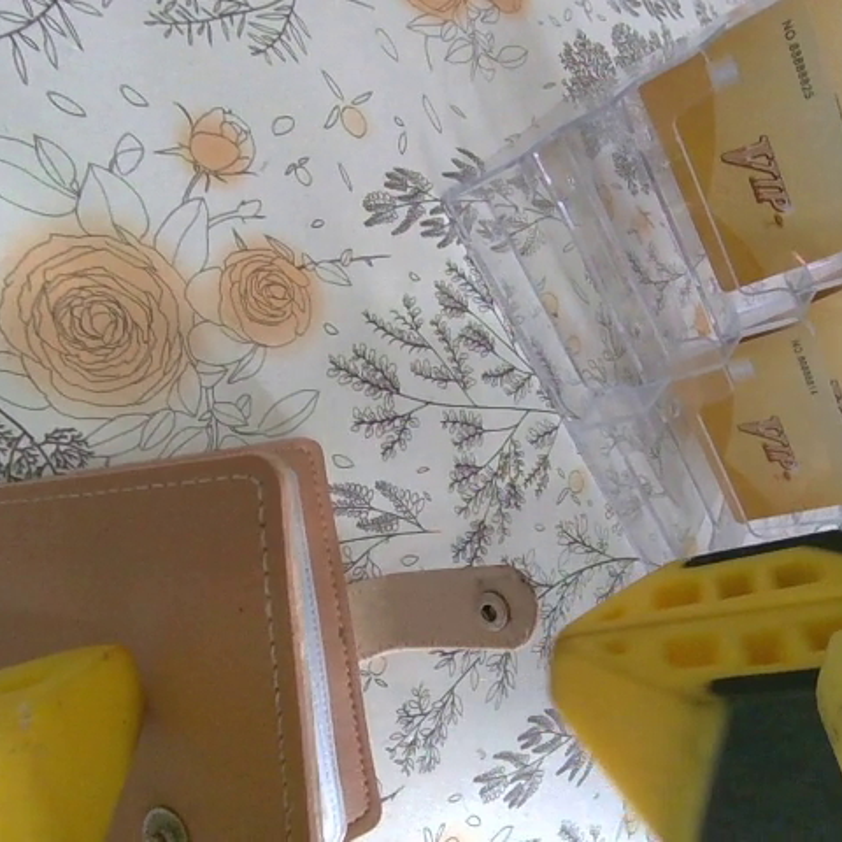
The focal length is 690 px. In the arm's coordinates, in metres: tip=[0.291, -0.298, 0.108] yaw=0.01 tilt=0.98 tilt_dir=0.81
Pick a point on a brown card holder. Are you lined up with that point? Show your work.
Brown card holder: pixel (169, 560)
Where the gripper would land if it went straight down: (192, 626)
Gap right in the image ≈ -0.031 m
Gap up in the image ≈ 0.015 m
Image right, in the arm's axes = (cos(yaw), sin(yaw)) = (cos(0.01), sin(0.01)) = (1.000, 0.010)
Image up, in the arm's axes = (-sin(yaw), cos(yaw)) = (-0.010, 1.000)
Move = gap right × image right + gap up × image up = -0.031 × (1.000, 0.010) + 0.015 × (-0.010, 1.000) = (-0.031, 0.015) m
Target = tip + move = (0.291, -0.298) + (-0.031, 0.015) = (0.260, -0.283) m
Distance to move = √((-0.031)² + 0.015²) = 0.034 m
Lined up (within 0.02 m)? 0.034 ≥ 0.02, so no
